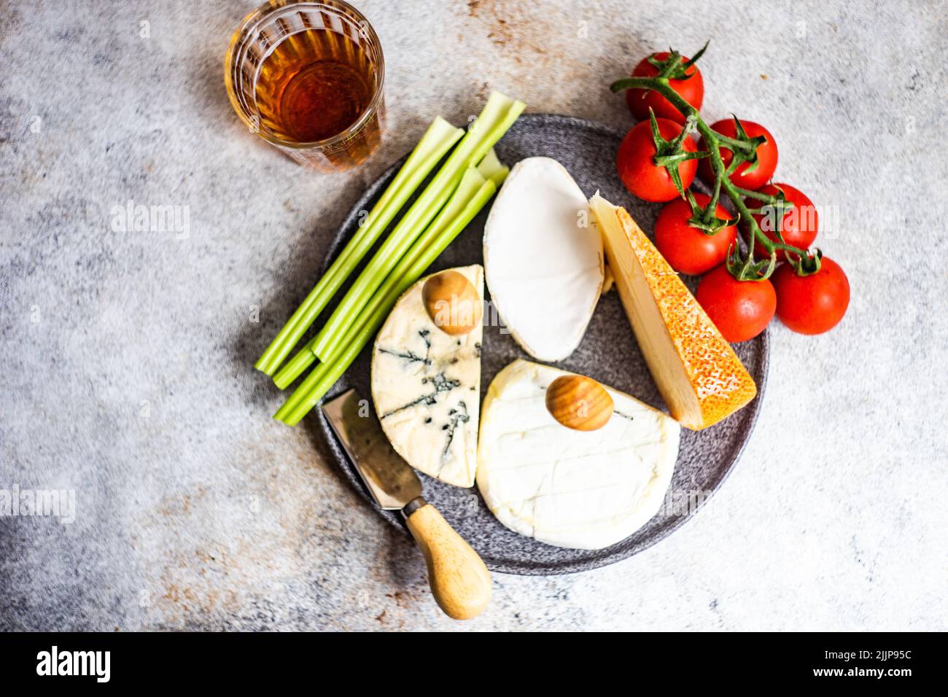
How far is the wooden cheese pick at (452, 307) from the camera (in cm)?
59.5
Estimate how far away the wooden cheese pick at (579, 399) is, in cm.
58.7
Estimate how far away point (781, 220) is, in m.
0.629
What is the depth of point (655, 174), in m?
0.612
